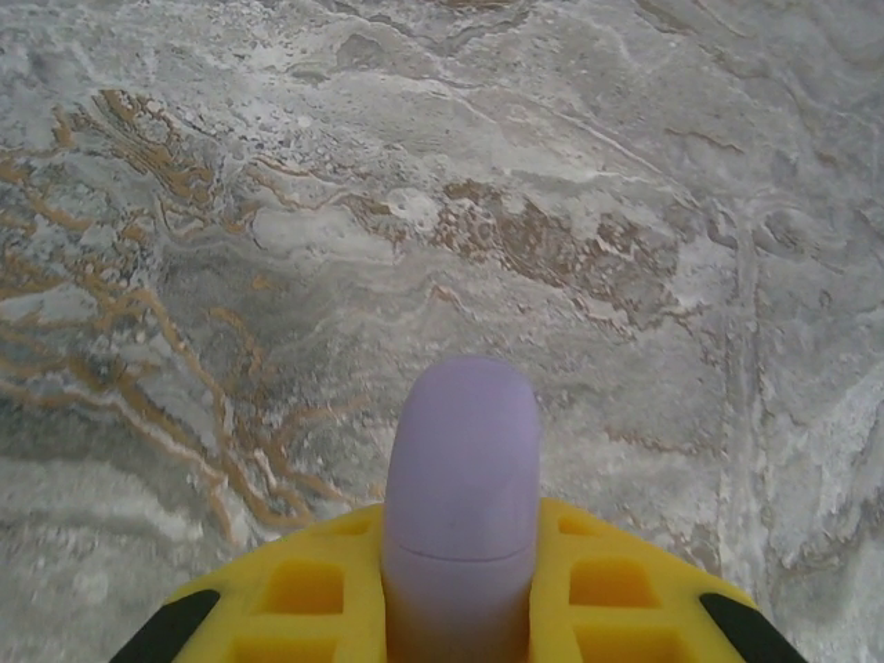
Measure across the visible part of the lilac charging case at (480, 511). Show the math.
Actual span ≈ 1.9 cm
Edges: (385, 505), (538, 515)
Span in the image = √((538 - 385)² + (515 - 505)²) = 153 px
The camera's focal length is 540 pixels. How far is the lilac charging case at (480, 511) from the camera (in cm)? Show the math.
Depth = focal length · actual span / span in the image = 540 · 1.9 / 153 = 6.7 cm
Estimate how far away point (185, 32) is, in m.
0.132
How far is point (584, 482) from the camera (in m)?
0.188
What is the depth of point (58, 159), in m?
0.115
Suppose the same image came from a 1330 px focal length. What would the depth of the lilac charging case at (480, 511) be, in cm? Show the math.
Depth = focal length · actual span / span in the image = 1330 · 1.9 / 153 = 16.5 cm
